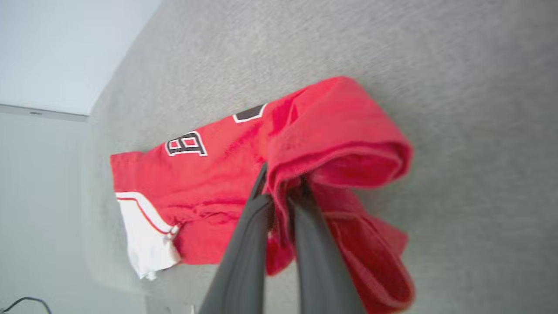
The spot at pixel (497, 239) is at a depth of 4 in.
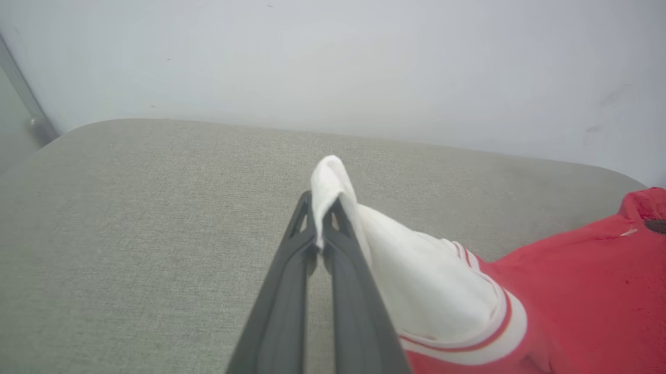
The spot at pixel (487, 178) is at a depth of 15 in.
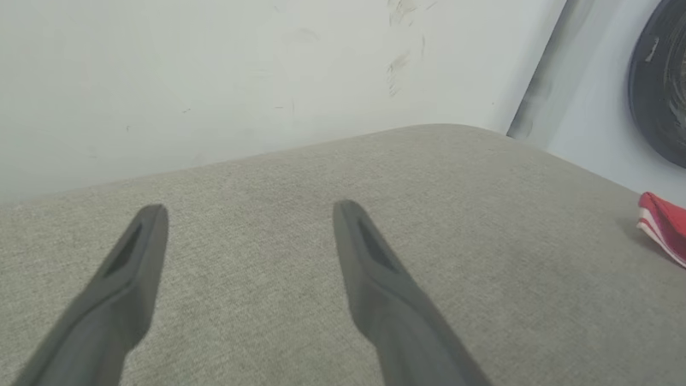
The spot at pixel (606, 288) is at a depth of 11 in.
